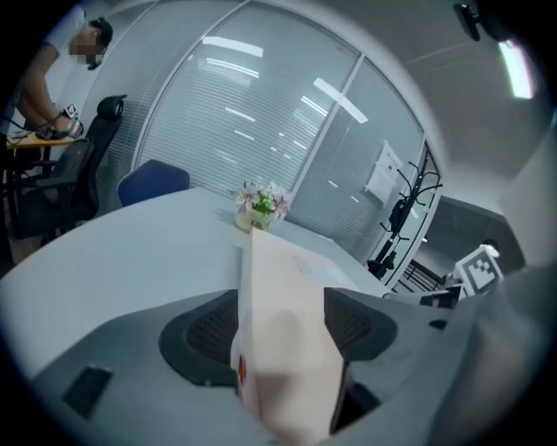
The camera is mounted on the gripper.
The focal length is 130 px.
What depth does the camera see the point at (336, 149) at? A rough figure will do. Tell me briefly. 30 inches from the camera.
Please tell me whether the point at (204, 291) or the point at (244, 224) is farther from the camera. Tell me briefly. Looks like the point at (244, 224).
what depth is the point at (235, 128) at
A rough figure will do. Tell me briefly. Somewhere near 25 inches.
Q: distance between the point at (204, 291) and the point at (331, 245)? A rough figure will do. Tell me briefly. Somewhere around 31 inches.
dist the point at (244, 224) to the point at (336, 149)? A rough figure will do. Tell me briefly. Straight line: 31 inches.
